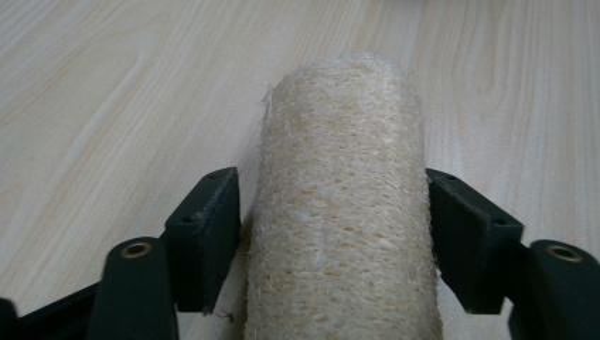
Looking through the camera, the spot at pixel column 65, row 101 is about 13 cm away.
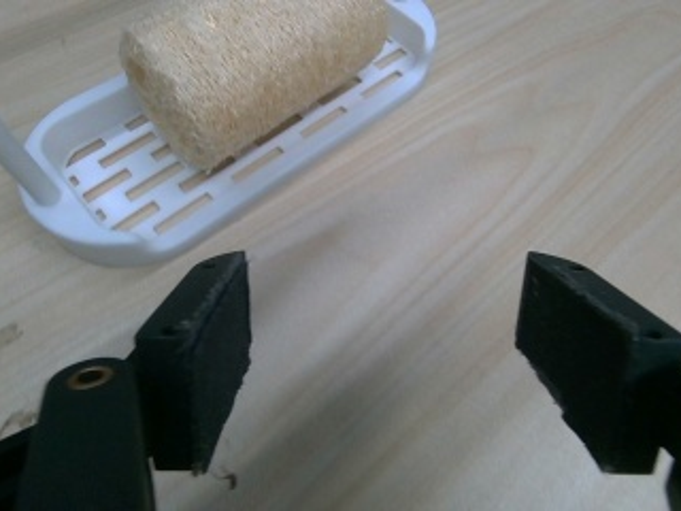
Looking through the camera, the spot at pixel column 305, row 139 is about 17 cm away.
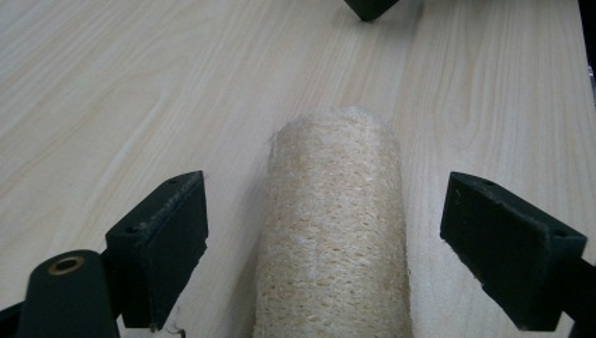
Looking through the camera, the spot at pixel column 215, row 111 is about 16 cm away.
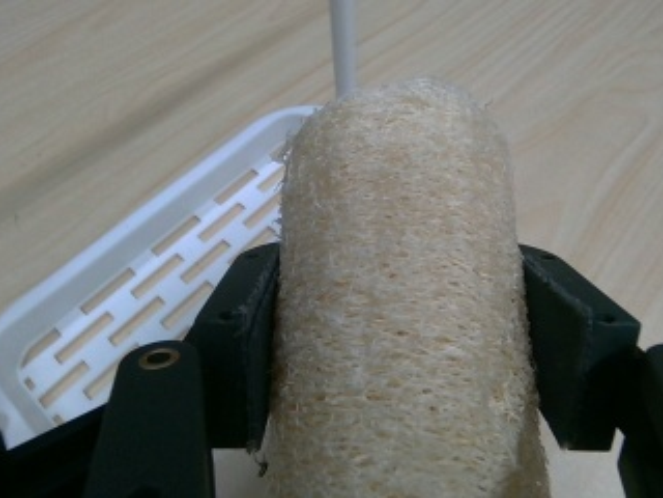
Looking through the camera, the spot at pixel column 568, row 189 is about 18 cm away.
